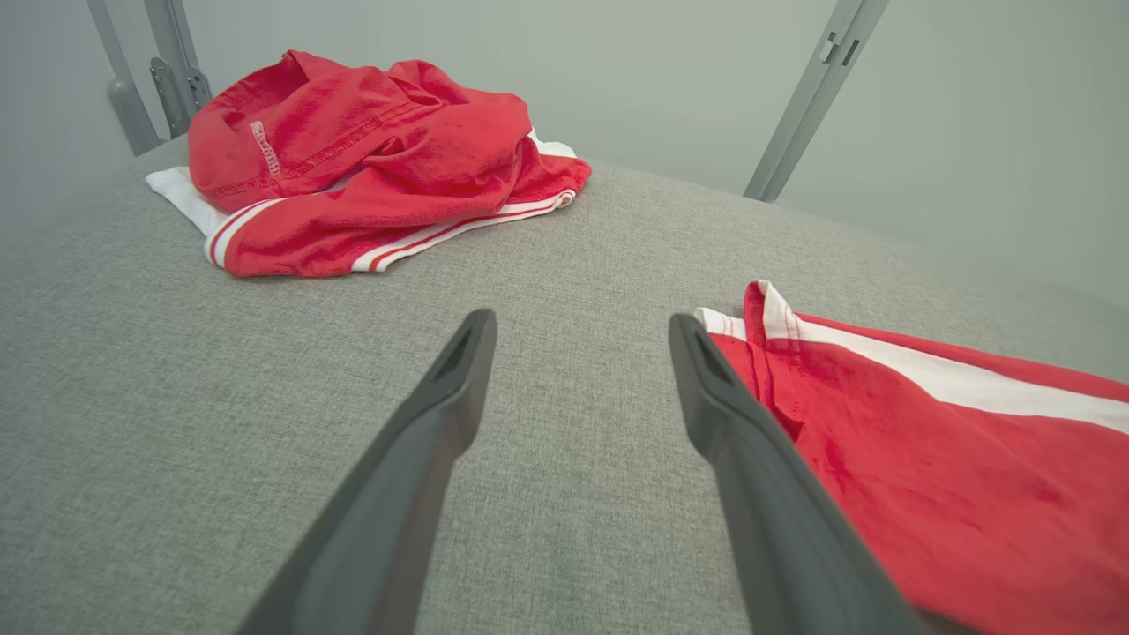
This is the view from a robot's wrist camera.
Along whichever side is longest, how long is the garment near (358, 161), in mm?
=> 259 millimeters
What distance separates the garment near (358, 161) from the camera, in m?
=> 0.263 meters
